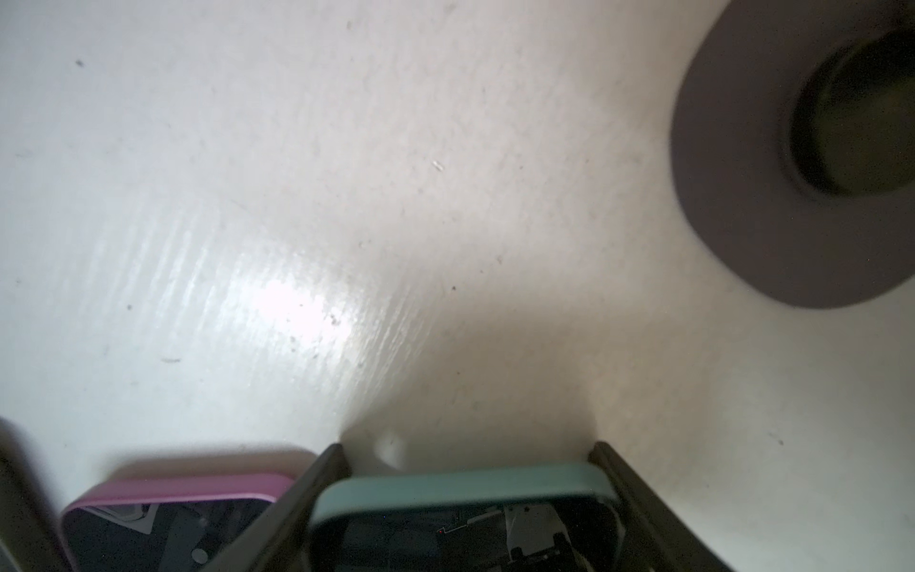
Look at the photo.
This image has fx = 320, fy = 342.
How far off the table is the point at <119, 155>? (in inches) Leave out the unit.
0.0
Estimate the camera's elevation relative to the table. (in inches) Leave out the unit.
3.2
